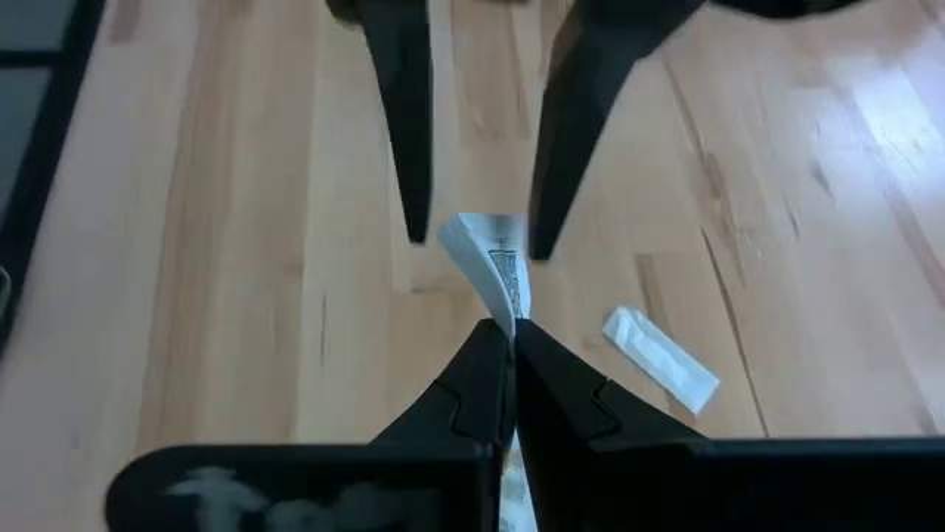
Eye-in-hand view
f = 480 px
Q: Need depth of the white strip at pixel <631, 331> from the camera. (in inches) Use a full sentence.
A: Along the camera's viewing axis, the white strip at pixel <631, 331> is 9.7 inches out.
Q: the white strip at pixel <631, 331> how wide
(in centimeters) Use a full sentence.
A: The white strip at pixel <631, 331> measures 2.2 centimeters across.
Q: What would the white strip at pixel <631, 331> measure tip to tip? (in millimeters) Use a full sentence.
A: The real-world length of the white strip at pixel <631, 331> comes to approximately 61 millimeters.
